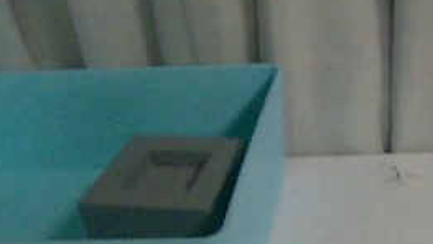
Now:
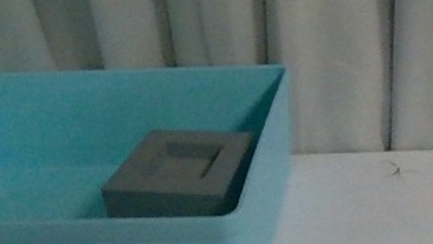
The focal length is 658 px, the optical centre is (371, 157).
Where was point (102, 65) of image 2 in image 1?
[82, 62]
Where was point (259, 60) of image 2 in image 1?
[249, 57]
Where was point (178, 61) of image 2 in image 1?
[163, 59]
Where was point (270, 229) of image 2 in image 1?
[262, 242]
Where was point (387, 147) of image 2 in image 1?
[386, 149]
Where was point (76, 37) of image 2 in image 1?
[55, 34]
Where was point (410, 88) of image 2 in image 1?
[411, 87]
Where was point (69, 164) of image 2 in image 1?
[51, 168]
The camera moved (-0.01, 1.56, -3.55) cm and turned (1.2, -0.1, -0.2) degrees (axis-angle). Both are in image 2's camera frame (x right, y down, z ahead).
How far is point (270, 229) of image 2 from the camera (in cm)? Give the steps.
Match in image 1: (262, 242)
Lens distortion: small
With the camera's turn undone = (262, 242) rotated by (-1.2, 0.1, 0.2) degrees = (263, 256)
Shift in y = 256 − 229 = 27 px
Pixels from centre = 256 − 157 = 99 px
Depth = (focal length × move down − pixels from centre × move ahead) / shift = (658 × 1.56 − 99 × (-3.55)) / 27 = (1026.48 − (-351.45)) / 27 = 1377.93 / 27 = 51.0 cm
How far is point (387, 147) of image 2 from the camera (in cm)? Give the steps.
Match in image 1: (386, 149)
Lens distortion: small
With the camera's turn undone = (386, 149) rotated by (-1.2, 0.1, 0.2) degrees = (387, 163)
Shift in y = 163 − 147 = 16 px
Pixels from centre = 163 − 157 = 6 px
Depth = (focal length × move down − pixels from centre × move ahead) / shift = (658 × 1.56 − 6 × (-3.55)) / 16 = (1026.48 − (-21.3)) / 16 = 1047.78 / 16 = 65.5 cm
